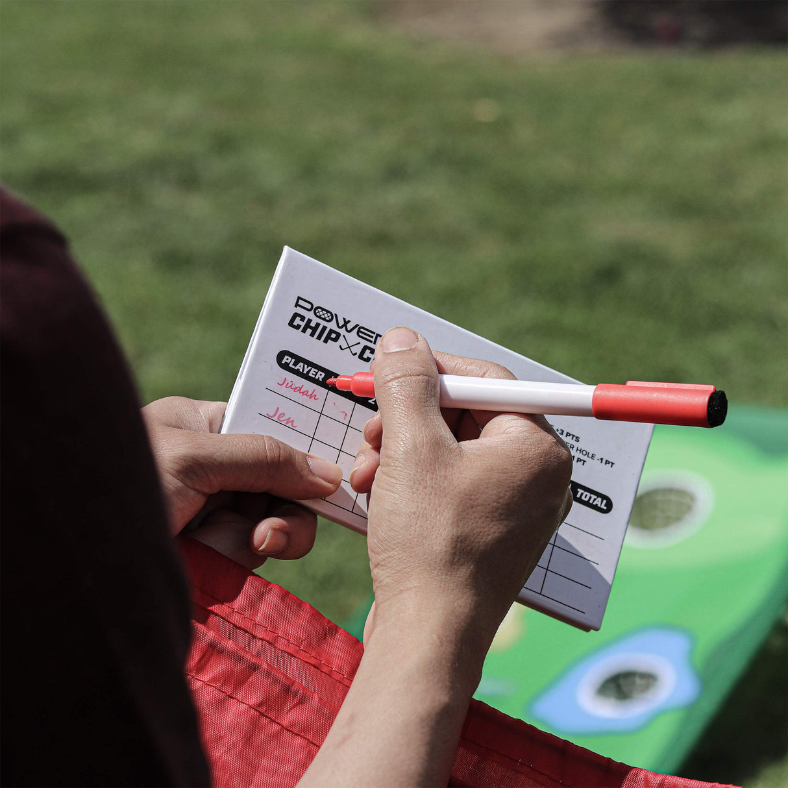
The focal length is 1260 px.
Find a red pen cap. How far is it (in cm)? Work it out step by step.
Position in the image: (660, 402)
Edges: (591, 401), (726, 407)
Span in pixels = √((726 - 591)² + (407 - 401)²) = 135 px
True span ≈ 4.3 cm
Distance from the camera = focal length × true span / span in pixels = 1260 × 4.3 / 135 = 40.1 cm
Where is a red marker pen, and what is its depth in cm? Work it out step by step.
Position in the image: (571, 397)
Edges: (325, 381), (726, 407)
Span in pixels = √((726 - 325)² + (407 - 381)²) = 402 px
True span ≈ 13.4 cm
Distance from the camera = focal length × true span / span in pixels = 1260 × 13.4 / 402 = 42.0 cm
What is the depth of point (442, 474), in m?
0.404
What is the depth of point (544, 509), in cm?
42.2
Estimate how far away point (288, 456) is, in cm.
48.1
